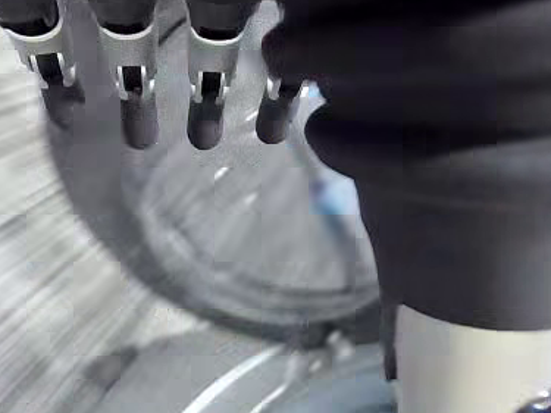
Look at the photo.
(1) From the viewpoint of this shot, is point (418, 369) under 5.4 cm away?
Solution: No.
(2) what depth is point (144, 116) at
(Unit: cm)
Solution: 17.2
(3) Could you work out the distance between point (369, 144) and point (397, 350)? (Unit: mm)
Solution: 71
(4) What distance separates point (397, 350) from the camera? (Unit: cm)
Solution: 12.4
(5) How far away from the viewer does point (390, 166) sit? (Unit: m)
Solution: 0.074
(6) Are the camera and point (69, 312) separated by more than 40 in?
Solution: No.
